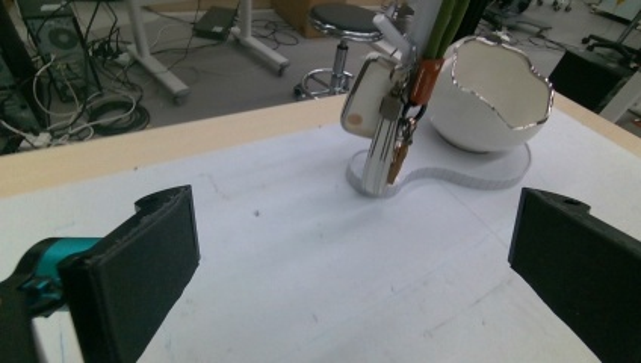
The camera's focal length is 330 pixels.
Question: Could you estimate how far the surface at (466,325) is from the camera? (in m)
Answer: 0.237 metres.

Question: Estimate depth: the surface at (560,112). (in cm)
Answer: 51.3 centimetres.

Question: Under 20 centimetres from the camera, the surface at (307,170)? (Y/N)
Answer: N.

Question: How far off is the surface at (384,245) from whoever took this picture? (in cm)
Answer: 27.8 centimetres.

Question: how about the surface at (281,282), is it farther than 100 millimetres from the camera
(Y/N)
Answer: Y.

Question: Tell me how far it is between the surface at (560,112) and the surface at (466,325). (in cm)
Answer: 44.3 centimetres.

